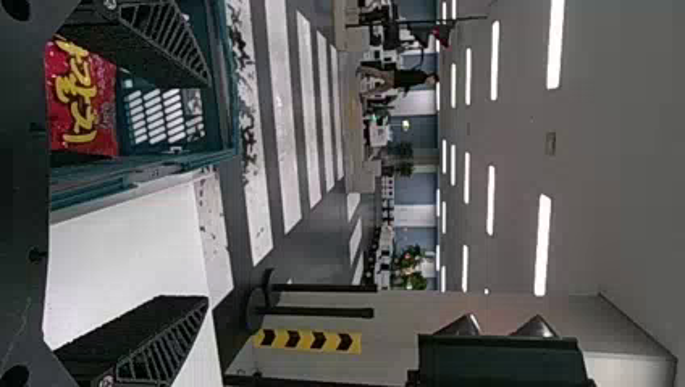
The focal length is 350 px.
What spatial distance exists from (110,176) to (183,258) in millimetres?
359

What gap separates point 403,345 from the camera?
7.748 feet

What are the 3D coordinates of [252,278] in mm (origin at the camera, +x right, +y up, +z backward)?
(-655, -632, -2554)

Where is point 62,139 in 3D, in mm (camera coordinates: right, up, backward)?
(-261, 49, -323)

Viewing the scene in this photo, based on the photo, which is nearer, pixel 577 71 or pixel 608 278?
pixel 608 278

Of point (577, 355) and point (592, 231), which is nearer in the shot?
point (577, 355)

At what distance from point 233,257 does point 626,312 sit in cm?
280.9

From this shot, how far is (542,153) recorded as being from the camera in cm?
396.4

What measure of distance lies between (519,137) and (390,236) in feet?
24.765

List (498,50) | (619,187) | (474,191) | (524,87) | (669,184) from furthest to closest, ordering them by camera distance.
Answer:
(474,191) → (498,50) → (524,87) → (619,187) → (669,184)

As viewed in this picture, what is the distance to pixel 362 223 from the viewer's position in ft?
29.934

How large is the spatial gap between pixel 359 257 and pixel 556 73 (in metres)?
5.720

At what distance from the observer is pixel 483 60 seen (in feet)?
21.246

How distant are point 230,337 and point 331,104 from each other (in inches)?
158.58

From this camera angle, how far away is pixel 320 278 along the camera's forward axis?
15.090ft

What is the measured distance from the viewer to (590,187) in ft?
9.668

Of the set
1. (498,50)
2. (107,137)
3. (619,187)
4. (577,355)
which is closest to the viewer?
(107,137)

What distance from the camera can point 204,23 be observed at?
1.319 ft

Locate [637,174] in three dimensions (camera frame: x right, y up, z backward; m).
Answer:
(2.015, 0.116, -2.373)

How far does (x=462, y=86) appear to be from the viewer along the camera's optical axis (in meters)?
8.594

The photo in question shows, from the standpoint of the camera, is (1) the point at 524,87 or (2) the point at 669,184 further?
(1) the point at 524,87

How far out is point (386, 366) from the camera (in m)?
2.405

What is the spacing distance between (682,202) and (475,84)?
5.752 meters
